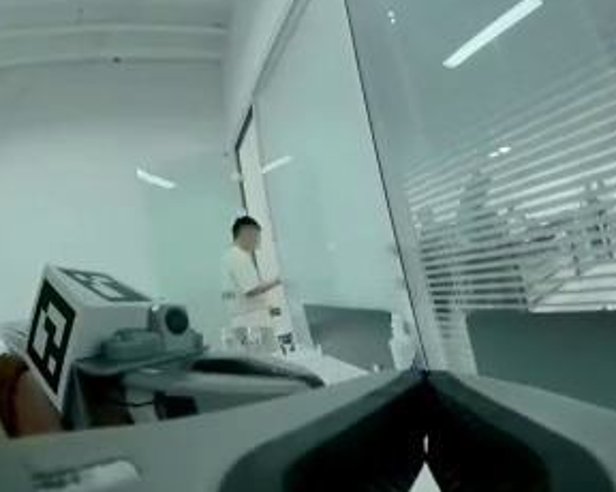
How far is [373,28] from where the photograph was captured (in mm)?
783

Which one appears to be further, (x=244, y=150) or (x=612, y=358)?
(x=244, y=150)

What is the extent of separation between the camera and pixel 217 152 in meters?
2.642

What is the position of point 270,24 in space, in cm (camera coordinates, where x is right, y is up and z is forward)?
(-25.8, 109.0, 147.5)

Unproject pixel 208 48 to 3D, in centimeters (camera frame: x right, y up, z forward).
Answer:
(-92.0, 157.7, 250.8)

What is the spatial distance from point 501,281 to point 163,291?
2.456 m

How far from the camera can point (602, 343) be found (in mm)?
343

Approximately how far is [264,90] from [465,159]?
1507mm

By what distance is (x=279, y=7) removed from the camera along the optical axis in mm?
1352

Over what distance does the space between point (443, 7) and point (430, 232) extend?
516 millimetres

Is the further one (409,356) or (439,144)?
(409,356)

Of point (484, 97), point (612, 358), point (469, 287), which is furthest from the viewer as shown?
point (469, 287)

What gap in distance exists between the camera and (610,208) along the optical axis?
0.322 meters

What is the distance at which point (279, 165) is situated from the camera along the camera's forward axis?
64.79 inches

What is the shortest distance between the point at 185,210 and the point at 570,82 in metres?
2.596

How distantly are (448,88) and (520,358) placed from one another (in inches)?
22.38

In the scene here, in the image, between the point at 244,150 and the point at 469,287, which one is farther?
the point at 244,150

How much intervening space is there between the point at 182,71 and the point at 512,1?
280.2 cm

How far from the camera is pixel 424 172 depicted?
692 mm

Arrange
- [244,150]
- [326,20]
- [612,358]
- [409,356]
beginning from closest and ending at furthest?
[612,358]
[409,356]
[326,20]
[244,150]

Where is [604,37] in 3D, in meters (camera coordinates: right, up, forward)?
(0.399, 0.302, 0.269)

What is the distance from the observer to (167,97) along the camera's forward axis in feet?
8.397

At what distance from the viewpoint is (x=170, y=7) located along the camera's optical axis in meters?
2.214
